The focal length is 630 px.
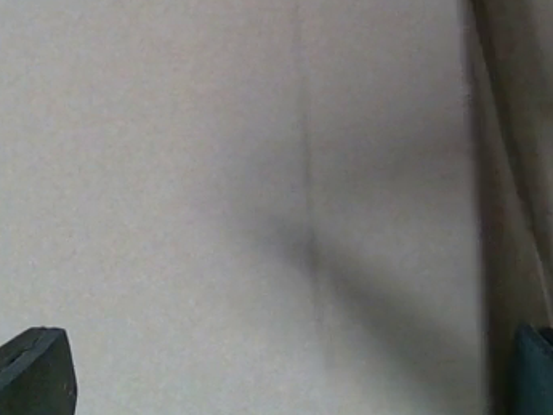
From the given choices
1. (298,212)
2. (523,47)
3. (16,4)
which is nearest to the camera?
(523,47)

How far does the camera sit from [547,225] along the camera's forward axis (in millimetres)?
102

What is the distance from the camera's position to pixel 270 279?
12.8 cm

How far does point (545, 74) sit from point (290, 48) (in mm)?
48

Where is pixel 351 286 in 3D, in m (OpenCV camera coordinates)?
(0.014, 0.014, 0.116)

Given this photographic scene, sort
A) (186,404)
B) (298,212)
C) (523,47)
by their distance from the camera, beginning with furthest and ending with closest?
(186,404)
(298,212)
(523,47)

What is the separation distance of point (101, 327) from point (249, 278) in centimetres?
5.0

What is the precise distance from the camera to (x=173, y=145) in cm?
14.2

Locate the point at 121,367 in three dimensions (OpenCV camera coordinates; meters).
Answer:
(-0.038, 0.039, 0.157)

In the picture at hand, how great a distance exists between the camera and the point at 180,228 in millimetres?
142

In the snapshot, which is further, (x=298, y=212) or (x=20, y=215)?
(x=20, y=215)

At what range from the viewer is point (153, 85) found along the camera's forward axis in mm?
145

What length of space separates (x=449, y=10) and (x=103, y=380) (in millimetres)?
120

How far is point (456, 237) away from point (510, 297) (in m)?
0.01

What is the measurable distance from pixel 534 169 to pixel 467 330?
0.03 m

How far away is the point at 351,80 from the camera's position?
0.377 ft

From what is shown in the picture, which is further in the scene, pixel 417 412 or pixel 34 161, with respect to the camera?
pixel 34 161

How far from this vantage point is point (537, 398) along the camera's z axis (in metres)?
0.09

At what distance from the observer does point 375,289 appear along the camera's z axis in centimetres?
11.3

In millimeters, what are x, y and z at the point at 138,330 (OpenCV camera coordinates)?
(-33, 29, 152)

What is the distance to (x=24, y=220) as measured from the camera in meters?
0.18

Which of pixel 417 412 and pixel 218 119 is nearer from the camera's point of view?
pixel 417 412

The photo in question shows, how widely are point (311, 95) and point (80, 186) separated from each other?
0.236 ft
